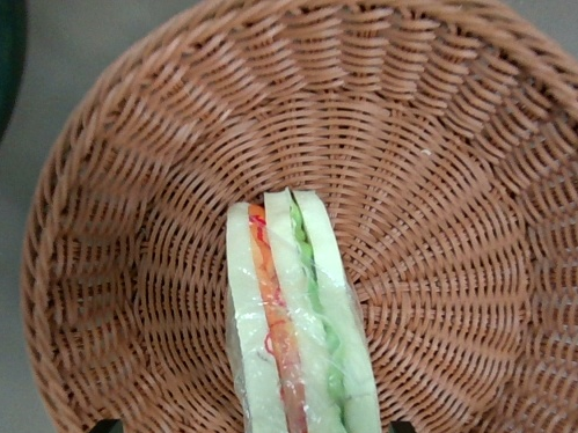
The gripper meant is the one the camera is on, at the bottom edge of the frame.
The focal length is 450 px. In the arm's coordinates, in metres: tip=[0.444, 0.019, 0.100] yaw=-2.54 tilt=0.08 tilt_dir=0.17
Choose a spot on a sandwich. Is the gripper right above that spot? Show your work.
Sandwich: at (299, 372)
Spot straight below the gripper: (259, 427)
Gap right in the picture ≈ 0.014 m
Gap up in the picture ≈ 0.019 m
Picture right, in the arm's axes = (cos(yaw), sin(yaw)) = (cos(-2.54), sin(-2.54)) = (-0.824, -0.566)
Picture up, in the arm's axes = (-sin(yaw), cos(yaw)) = (0.566, -0.824)
Move = gap right × picture right + gap up × picture up = 0.014 × (-0.824, -0.566) + 0.019 × (0.566, -0.824) = (-0.001, -0.024) m
Goal = tip + move = (0.444, 0.019) + (-0.001, -0.024) = (0.443, -0.005) m
Distance to move = √((-0.001)² + (-0.024)²) = 0.024 m
Lined up (within 0.02 m)? 0.024 ≥ 0.02, so no
